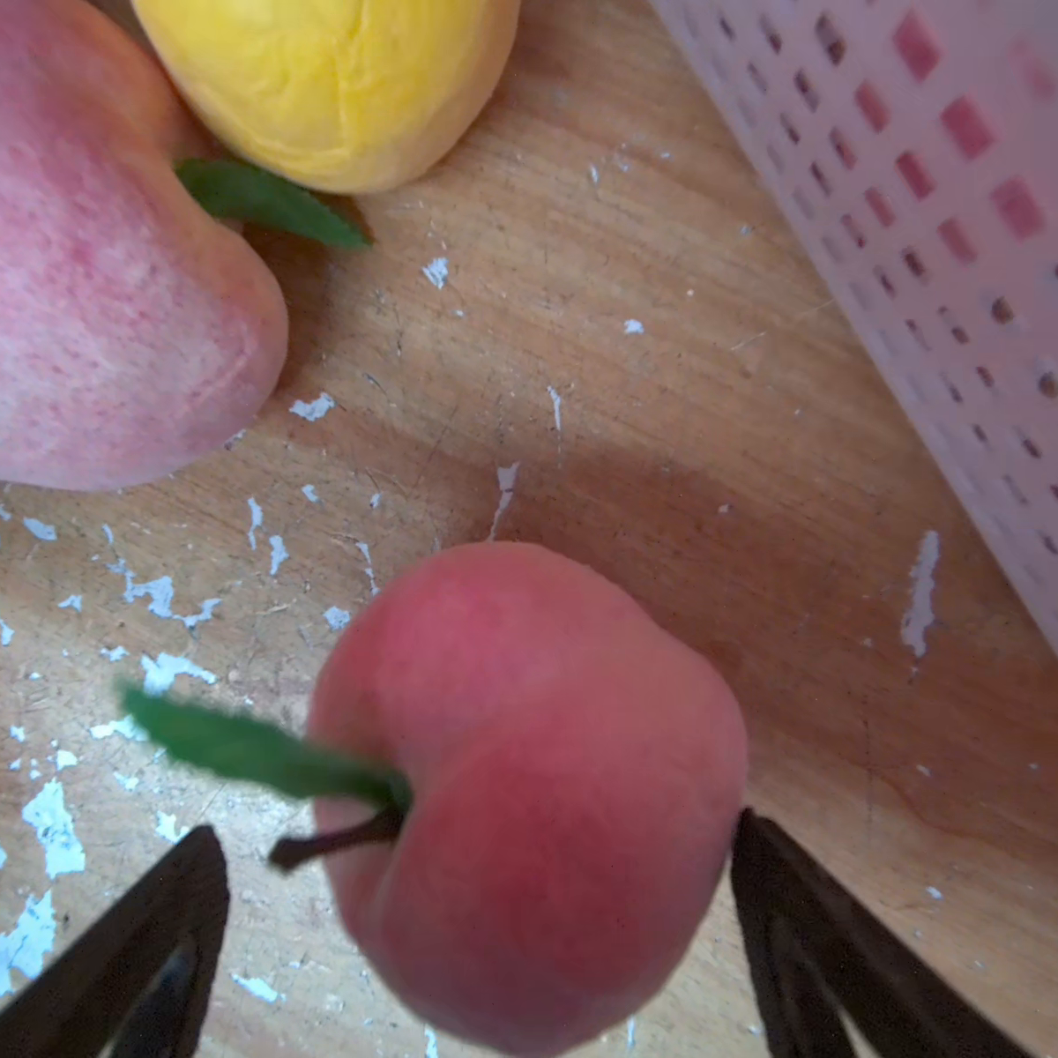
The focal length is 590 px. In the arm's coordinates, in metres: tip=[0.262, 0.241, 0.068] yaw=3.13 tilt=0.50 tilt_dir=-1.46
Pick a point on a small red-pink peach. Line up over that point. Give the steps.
Small red-pink peach: pixel (529, 790)
Spot straight below the gripper: (484, 856)
Gap right in the picture ≈ 0.007 m
Gap up in the picture ≈ 0.017 m
Picture right, in the arm's axes = (cos(yaw), sin(yaw)) = (cos(3.13), sin(3.13)) = (-1.000, 0.012)
Picture up, in the arm's axes = (-sin(yaw), cos(yaw)) = (-0.012, -1.000)
Move = gap right · picture right + gap up · picture up = 0.007 · (-1.000, 0.012) + 0.017 · (-0.012, -1.000) = (-0.007, -0.017) m
Target = tip + move = (0.262, 0.241) + (-0.007, -0.017) = (0.255, 0.224) m
Distance to move = √((-0.007)² + (-0.017)²) = 0.018 m
Lined up to begin with (within 0.02 m)? 0.018 < 0.02, so yes
